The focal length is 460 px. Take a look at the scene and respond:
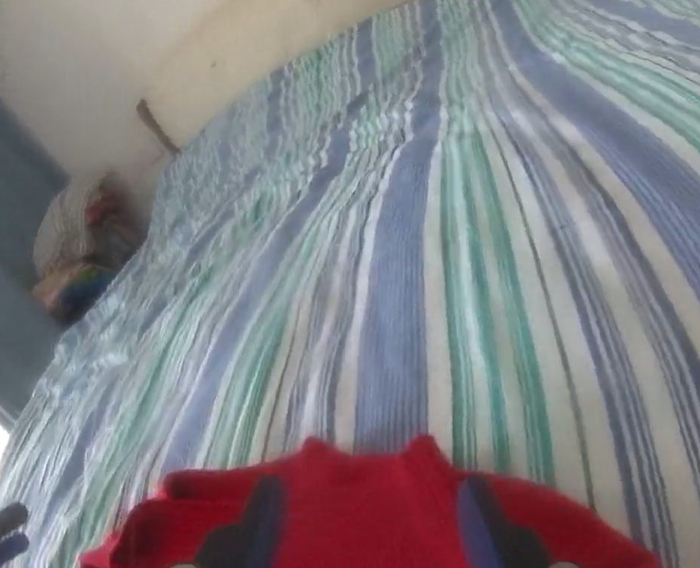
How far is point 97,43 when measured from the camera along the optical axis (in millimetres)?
1584

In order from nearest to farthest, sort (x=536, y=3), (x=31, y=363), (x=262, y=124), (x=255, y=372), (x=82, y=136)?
(x=255, y=372) < (x=536, y=3) < (x=262, y=124) < (x=31, y=363) < (x=82, y=136)

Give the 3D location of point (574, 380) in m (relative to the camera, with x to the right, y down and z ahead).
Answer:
(0.100, 0.040, 0.185)

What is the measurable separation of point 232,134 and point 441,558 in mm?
1406

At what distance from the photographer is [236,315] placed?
50.2 centimetres

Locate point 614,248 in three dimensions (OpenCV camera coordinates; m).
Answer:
(0.145, -0.025, 0.226)

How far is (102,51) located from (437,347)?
2055mm

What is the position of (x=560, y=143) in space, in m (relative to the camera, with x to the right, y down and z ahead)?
(0.175, -0.126, 0.351)

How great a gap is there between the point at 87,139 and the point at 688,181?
7.712 ft

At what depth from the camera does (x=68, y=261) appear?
1.832 m

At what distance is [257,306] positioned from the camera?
0.479 m

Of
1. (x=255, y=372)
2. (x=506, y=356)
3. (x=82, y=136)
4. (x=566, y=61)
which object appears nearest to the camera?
(x=506, y=356)

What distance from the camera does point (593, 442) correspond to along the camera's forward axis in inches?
6.27

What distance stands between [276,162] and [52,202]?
4.917ft

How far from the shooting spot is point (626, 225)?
23.2 cm

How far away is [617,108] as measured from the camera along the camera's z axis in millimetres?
346

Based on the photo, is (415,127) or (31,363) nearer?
(415,127)

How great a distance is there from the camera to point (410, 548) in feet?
0.546

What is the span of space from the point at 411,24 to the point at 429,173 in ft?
2.819

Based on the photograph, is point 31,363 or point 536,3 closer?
point 536,3

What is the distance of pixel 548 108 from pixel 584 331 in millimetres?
327

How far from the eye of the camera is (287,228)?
2.116 feet
